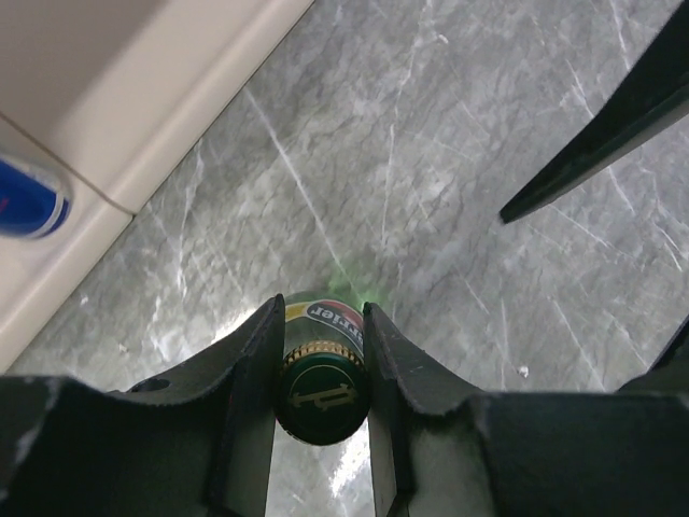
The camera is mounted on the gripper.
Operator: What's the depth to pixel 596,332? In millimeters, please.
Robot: 313 millimeters.
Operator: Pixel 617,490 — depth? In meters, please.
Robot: 0.034 meters.
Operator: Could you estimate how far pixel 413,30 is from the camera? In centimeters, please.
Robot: 33.1 centimeters.
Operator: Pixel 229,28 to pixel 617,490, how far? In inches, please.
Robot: 13.4 inches.
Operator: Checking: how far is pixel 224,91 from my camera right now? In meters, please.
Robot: 0.307 meters.
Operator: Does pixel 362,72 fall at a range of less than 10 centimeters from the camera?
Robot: No.
